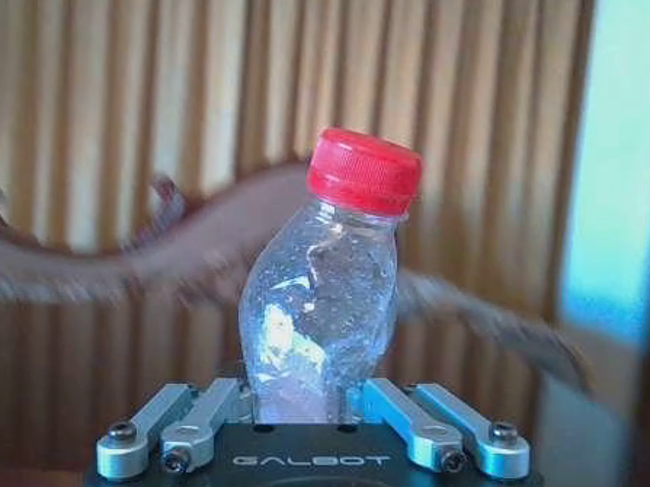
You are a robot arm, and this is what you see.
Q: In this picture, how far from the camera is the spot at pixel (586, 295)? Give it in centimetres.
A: Roughly 213.7cm.
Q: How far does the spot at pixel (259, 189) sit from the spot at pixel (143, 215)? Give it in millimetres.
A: roughly 688mm
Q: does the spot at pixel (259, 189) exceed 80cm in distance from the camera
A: yep
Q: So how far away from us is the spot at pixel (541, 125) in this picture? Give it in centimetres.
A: I'd say 266.6cm.
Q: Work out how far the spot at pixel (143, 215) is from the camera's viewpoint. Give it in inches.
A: Roughly 91.2in from the viewpoint.
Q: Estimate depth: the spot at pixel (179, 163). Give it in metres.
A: Depth: 2.352m.
